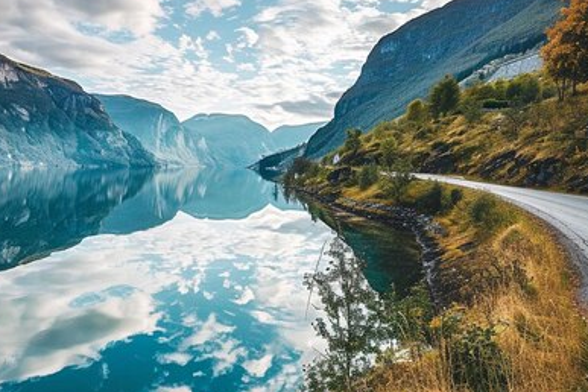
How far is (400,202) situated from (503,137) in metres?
20.8

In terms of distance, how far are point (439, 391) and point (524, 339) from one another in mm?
2632

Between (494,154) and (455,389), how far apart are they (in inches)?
2208

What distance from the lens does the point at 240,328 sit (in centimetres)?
2403

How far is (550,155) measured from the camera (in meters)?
43.2

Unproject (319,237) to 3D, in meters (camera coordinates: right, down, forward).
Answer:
(2.93, 4.63, 51.22)

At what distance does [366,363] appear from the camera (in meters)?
10.6

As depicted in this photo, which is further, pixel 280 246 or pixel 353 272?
pixel 280 246

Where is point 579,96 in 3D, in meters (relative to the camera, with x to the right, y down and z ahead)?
(33.70, -11.70, 53.54)

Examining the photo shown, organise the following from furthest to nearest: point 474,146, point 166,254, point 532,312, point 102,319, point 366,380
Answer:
point 474,146 → point 166,254 → point 102,319 → point 532,312 → point 366,380

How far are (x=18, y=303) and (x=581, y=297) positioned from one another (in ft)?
99.0

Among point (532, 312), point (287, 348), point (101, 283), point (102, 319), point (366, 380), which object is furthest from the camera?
point (101, 283)

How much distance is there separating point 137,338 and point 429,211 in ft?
102

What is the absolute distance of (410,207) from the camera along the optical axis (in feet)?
164

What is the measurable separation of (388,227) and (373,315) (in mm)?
35369

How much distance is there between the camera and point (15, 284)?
33.6 metres

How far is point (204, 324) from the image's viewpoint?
2488 centimetres

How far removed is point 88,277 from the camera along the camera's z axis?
3594cm

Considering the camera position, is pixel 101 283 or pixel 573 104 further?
pixel 573 104

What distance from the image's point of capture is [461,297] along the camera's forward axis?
18591 millimetres

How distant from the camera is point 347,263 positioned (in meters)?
10.5

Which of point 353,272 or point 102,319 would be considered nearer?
point 353,272

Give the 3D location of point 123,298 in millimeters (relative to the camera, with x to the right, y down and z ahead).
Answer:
(-10684, 6477, 29639)
